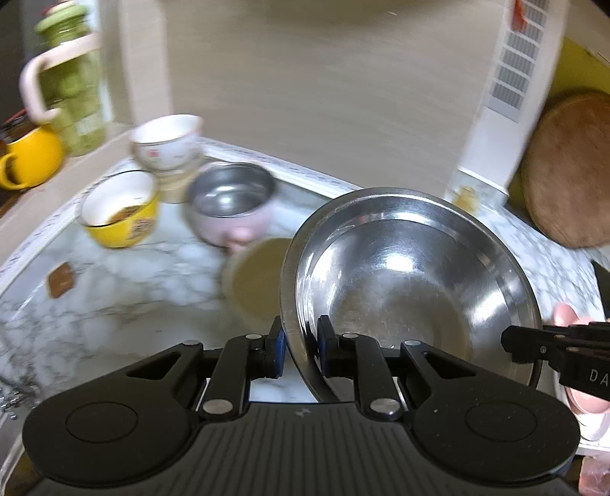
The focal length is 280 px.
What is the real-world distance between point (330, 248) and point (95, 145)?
42.3 centimetres

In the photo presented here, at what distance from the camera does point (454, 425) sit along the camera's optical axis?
48 mm

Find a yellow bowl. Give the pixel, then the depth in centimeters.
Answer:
(122, 210), 39.6 centimeters

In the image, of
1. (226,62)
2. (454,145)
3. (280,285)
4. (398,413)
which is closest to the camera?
(398,413)

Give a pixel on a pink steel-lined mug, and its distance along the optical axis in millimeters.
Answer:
[228, 206], 415 millimeters

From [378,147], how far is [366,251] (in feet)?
0.66

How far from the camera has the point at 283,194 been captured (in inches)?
17.25

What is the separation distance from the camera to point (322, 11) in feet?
0.78

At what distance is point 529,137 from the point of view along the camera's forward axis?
0.38 meters

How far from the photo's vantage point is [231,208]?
16.35 inches

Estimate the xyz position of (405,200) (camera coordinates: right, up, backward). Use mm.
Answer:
(73, 38, -190)

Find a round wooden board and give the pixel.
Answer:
(572, 168)

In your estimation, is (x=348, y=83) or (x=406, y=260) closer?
(x=406, y=260)

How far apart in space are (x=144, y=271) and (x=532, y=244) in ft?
2.35

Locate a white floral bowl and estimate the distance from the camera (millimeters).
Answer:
(167, 143), 345 millimeters

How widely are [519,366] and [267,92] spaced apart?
16.07 inches

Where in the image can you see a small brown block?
[61,280]

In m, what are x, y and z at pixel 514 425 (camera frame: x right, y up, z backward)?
(0.048, -0.039, -0.042)

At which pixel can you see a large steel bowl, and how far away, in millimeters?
[412, 282], 194 millimeters

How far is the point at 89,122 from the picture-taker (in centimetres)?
31.1

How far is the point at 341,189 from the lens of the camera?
0.40 meters

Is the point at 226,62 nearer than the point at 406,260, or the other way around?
the point at 406,260

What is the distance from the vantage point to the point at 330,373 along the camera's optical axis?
0.10 meters
